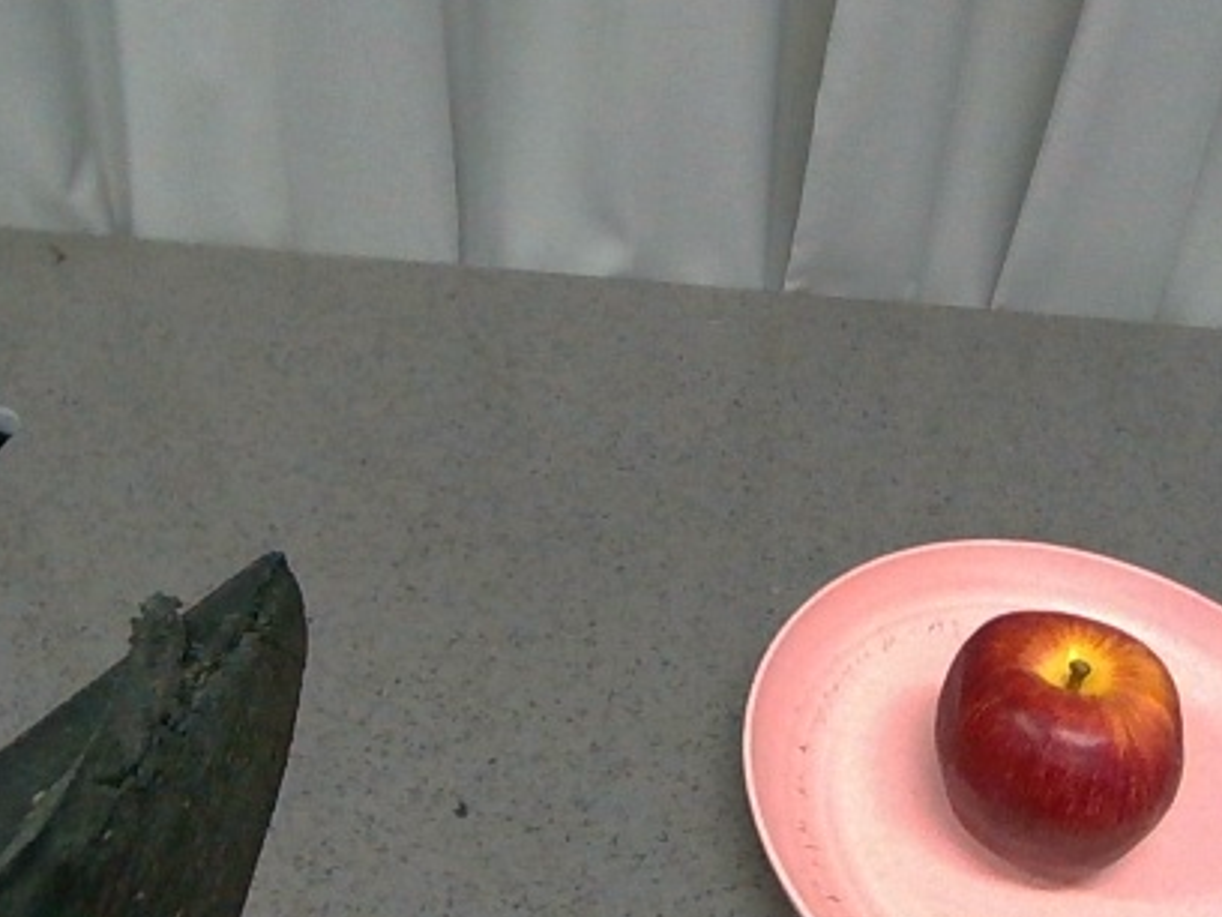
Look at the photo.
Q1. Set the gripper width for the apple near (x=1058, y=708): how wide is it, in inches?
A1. Around 2.9 inches

